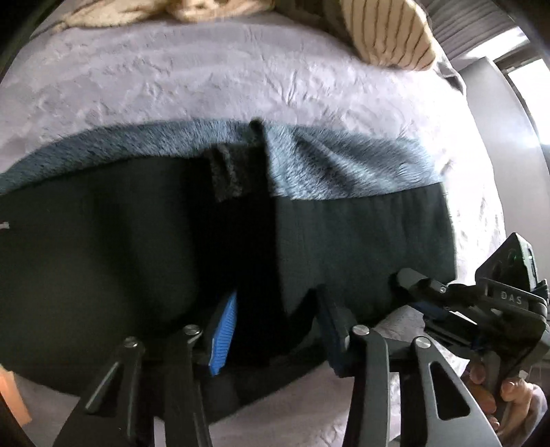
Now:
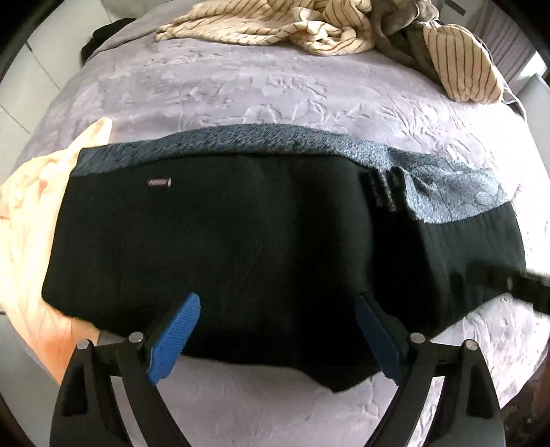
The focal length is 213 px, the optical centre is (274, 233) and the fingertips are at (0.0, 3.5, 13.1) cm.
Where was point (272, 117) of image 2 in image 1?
[99, 116]
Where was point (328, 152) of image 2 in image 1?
[126, 156]
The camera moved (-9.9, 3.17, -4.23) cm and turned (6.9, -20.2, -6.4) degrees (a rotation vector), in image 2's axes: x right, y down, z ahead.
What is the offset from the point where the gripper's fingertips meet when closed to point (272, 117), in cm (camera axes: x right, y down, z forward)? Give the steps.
Same point in image 1: (99, 116)
Lens distortion: too large to triangulate
Depth by eye ~ 23.3 cm
Right of the camera ~ -0.3 cm
Down from the camera ~ -14.2 cm
From the fingertips = (right, down, depth) - fingertips = (-0.3, -14.2, 23.3) - (0.0, 3.5, 13.1) = (-0.3, -17.7, 10.2) cm
Between the fingers? no
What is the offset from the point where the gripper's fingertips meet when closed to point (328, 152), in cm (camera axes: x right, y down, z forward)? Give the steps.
Same point in image 1: (126, 156)
Lens distortion: too large to triangulate
Depth by eye ~ 16.4 cm
Right of the camera ~ 4.5 cm
Down from the camera ~ -6.7 cm
From the fingertips = (right, down, depth) - fingertips = (4.5, -6.7, 16.4) - (0.0, 3.5, 13.1) = (4.5, -10.2, 3.3) cm
Between the fingers? no
